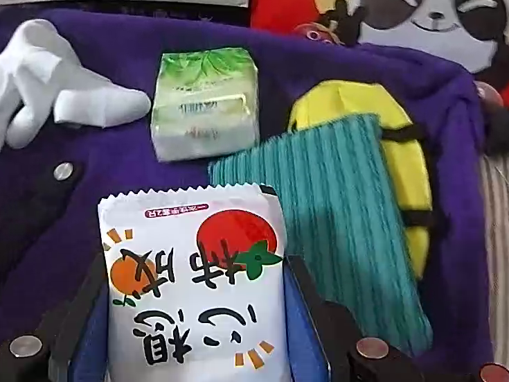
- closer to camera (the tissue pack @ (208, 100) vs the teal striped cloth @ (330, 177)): teal striped cloth
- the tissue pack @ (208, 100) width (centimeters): 6
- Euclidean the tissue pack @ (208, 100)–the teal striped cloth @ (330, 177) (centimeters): 8
